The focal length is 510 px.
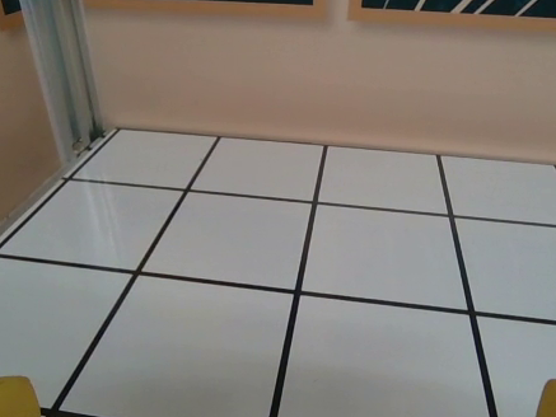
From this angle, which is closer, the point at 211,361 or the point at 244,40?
the point at 211,361

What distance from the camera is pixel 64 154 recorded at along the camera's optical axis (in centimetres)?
49.1

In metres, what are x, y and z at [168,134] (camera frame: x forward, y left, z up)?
(0.479, 0.104, 0.070)

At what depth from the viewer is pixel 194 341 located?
263mm

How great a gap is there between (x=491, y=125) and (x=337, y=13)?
0.174 meters

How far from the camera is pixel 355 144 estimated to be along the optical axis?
0.499 meters

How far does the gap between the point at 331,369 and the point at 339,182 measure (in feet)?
0.615

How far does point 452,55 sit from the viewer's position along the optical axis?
43.9cm

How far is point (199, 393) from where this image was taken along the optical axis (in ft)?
0.774

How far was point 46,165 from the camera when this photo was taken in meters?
0.471

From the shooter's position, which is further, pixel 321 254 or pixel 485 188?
pixel 485 188

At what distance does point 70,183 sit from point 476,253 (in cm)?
30.7

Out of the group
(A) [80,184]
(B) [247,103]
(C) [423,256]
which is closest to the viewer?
(C) [423,256]

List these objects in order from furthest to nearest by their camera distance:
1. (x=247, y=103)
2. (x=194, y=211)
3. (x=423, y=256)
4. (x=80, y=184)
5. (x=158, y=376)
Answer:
(x=247, y=103) > (x=80, y=184) > (x=194, y=211) > (x=423, y=256) > (x=158, y=376)

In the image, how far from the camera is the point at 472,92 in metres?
0.452

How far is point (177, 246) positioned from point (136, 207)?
0.060 meters

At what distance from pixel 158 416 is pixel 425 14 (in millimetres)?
373

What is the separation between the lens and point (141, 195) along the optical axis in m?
0.387

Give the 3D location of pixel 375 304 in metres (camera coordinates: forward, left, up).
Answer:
(0.287, -0.056, -0.055)

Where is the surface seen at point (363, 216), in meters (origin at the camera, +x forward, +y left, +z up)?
(0.364, -0.062, -0.006)

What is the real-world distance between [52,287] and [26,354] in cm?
5.0

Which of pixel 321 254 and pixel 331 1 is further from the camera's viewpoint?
pixel 331 1

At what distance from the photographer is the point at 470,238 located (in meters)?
0.342
